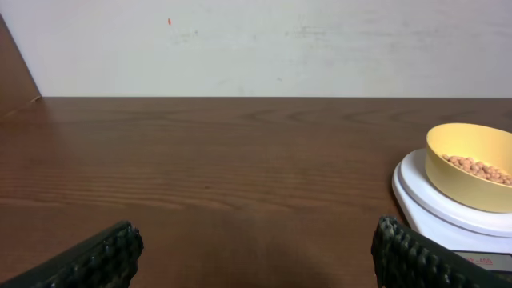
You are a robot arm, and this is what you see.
fingertips—the white scale near x=465, y=228 distance? Roughly is fine.
273 mm.
Please estimate the fingertips' distance from the pale yellow bowl near x=456, y=139. Roughly is fine.
345 mm.
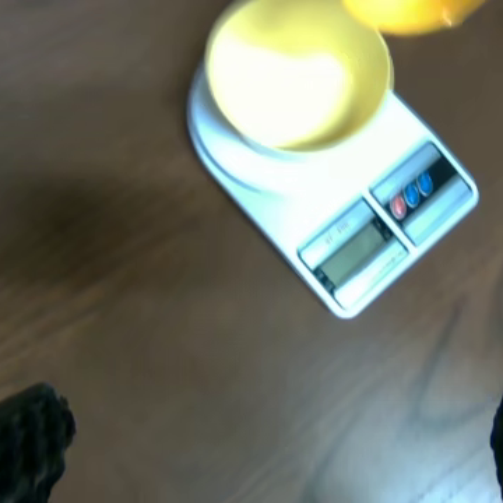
fingertips—the white scale near x=354, y=204 distance? Roughly is fine.
260 mm.
Please estimate the fingertips' distance from the pale yellow bowl near x=298, y=60. Roughly is fine.
300 mm.
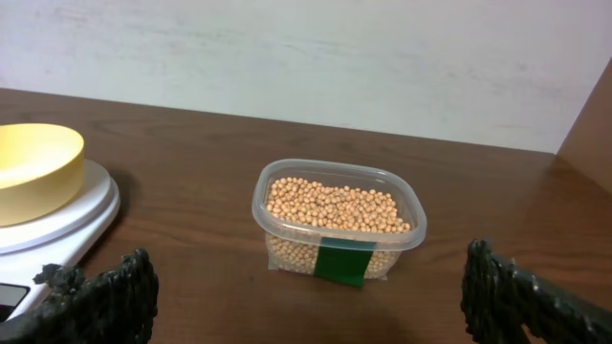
fingertips—the white scale near x=52, y=239 distance? Roughly is fine.
274 mm.
Please estimate the fingertips' distance from the pale yellow bowl near x=41, y=147. Roughly is fine.
353 mm.
